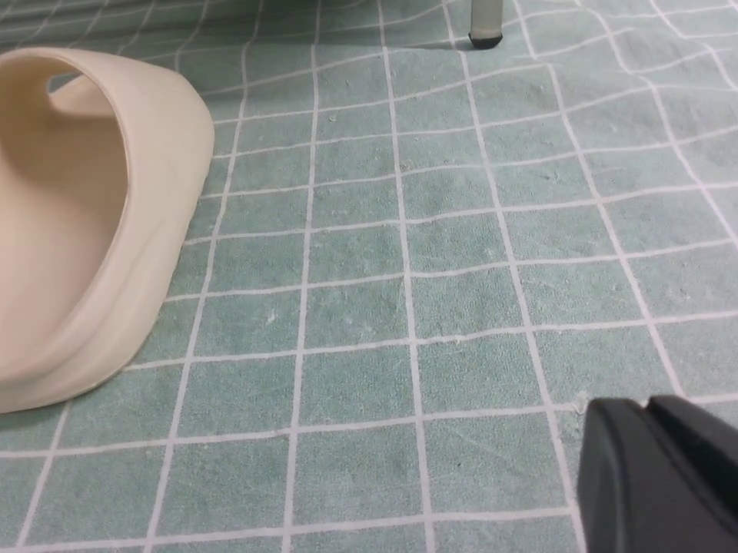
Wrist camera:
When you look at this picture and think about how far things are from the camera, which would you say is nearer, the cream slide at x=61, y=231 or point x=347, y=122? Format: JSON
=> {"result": "cream slide at x=61, y=231"}
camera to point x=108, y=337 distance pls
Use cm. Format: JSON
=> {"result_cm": 28.8}
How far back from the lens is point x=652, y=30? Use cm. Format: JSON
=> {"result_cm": 44.2}
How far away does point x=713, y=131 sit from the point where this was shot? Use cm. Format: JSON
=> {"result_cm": 36.6}
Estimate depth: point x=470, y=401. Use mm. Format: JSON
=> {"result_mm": 269}
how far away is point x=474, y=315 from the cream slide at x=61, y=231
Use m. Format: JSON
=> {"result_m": 0.206}
